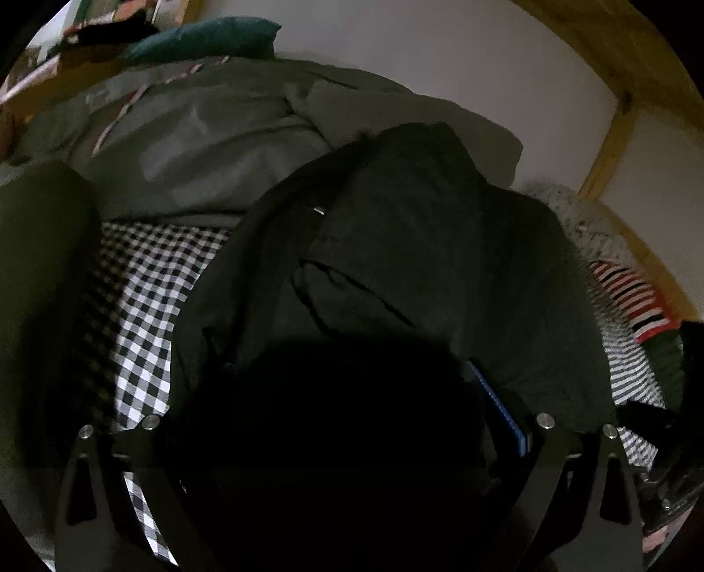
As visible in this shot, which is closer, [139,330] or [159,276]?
[139,330]

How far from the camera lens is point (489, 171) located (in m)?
0.318

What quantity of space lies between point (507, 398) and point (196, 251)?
25.5 cm

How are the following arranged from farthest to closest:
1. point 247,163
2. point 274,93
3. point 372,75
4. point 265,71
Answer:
point 372,75 > point 265,71 > point 274,93 > point 247,163

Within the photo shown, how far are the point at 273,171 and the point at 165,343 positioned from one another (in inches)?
7.39

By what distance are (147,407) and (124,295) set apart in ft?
0.332

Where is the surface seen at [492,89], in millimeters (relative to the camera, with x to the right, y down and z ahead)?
(550, -779, 713)

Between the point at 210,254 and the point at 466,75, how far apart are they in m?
1.061

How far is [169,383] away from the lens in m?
0.135

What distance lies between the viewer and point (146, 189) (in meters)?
0.212

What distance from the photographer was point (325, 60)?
67.5 centimetres

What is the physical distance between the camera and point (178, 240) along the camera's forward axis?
224mm

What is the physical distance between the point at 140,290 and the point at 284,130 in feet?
0.737

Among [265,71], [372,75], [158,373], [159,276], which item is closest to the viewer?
[158,373]

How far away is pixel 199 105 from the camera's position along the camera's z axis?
0.231 m

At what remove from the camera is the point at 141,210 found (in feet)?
0.708

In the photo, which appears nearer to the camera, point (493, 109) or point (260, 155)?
point (260, 155)

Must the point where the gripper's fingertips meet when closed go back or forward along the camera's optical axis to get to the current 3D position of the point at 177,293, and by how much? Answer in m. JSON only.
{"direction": "forward", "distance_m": 0.054}

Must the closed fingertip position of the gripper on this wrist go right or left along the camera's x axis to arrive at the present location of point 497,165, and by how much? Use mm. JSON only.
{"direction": "right", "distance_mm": 223}

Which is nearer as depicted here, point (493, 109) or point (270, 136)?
point (270, 136)

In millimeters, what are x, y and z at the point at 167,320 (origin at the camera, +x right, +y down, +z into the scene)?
(-132, 21, 166)

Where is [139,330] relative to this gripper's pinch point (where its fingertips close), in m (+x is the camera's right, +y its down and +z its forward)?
(-0.150, -0.007, 0.021)

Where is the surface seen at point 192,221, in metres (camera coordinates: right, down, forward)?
(-0.157, -0.071, 0.236)

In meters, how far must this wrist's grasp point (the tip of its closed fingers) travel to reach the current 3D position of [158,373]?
0.123

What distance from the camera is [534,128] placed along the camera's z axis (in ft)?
2.599

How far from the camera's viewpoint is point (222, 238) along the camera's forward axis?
240mm

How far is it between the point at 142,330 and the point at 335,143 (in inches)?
10.11
